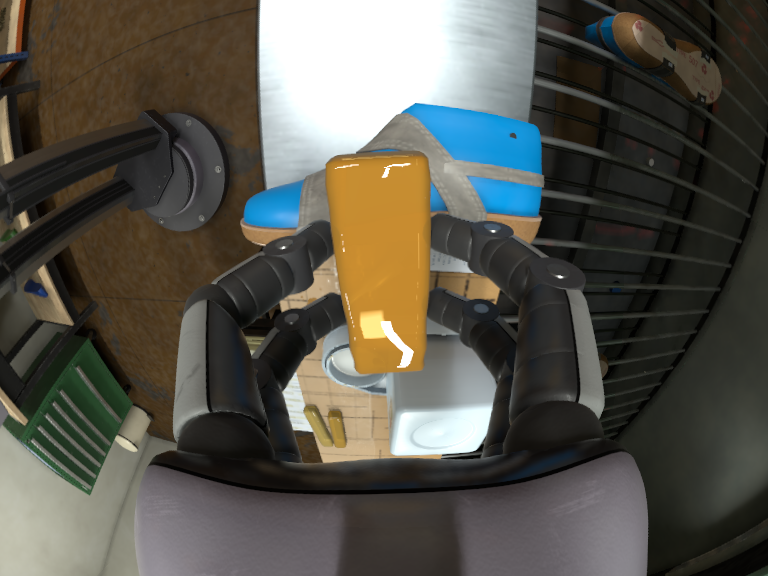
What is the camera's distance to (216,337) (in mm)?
61

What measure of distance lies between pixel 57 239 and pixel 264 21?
34.65 inches

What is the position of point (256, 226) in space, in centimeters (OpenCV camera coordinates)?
(-8.7, -4.2, 19.3)

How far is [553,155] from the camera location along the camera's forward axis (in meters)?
0.59

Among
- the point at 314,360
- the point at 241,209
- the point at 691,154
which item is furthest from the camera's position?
the point at 241,209

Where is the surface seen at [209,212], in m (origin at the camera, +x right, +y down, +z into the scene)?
(-0.663, -0.287, 1.007)

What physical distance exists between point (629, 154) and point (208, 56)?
1.34 metres

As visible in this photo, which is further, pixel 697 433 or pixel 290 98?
pixel 697 433

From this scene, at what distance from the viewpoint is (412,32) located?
188mm

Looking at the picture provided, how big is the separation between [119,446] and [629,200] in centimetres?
369.5

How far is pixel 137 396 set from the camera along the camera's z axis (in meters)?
1.83

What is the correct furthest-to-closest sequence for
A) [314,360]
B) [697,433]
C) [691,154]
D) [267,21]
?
[691,154], [697,433], [314,360], [267,21]

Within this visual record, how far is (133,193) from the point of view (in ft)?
2.69

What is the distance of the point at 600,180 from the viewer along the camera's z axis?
22.93 inches

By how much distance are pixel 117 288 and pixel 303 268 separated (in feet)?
6.05

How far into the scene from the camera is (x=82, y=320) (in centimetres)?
116.4

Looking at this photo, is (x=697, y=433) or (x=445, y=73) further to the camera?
(x=697, y=433)

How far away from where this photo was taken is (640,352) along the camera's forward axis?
766 mm

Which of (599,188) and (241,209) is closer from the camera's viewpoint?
(599,188)

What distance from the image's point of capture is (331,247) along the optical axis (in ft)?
0.38

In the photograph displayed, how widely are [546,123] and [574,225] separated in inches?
11.07

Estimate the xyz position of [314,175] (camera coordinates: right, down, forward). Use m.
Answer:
(-0.049, -0.080, 0.204)

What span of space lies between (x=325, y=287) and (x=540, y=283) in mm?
269
